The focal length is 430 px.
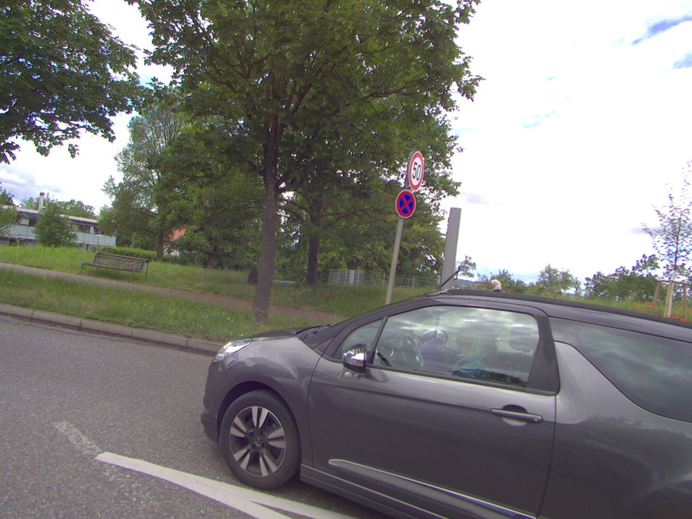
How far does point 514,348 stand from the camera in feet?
8.44

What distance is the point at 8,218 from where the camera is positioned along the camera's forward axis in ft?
147

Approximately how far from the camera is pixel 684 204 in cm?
1287

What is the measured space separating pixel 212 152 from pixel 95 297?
153 inches

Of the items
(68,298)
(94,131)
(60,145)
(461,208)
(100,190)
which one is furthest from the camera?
(100,190)

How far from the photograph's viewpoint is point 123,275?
1469cm

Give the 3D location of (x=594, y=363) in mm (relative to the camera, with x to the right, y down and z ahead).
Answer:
(1190, 482, 2100)

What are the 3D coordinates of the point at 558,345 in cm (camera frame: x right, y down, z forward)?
(116, 45, 238)

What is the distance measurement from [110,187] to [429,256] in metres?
35.0

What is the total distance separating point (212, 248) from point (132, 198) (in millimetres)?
15614

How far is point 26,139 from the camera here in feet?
40.6

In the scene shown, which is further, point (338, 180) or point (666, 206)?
point (666, 206)

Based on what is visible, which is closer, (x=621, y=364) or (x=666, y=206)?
(x=621, y=364)

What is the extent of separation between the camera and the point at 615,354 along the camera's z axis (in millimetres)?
2088

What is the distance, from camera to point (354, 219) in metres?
19.0

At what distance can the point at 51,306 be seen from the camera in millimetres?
7524

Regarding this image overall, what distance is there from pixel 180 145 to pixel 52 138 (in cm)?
477

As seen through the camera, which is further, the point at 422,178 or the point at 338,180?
the point at 338,180

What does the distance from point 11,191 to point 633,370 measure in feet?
199

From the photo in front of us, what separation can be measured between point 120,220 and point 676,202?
144 ft

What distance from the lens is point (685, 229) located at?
12.7 metres

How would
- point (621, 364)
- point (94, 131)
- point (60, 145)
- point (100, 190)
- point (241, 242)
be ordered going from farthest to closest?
1. point (100, 190)
2. point (241, 242)
3. point (60, 145)
4. point (94, 131)
5. point (621, 364)

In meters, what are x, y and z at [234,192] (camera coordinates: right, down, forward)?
(-3.85, -2.21, 14.60)
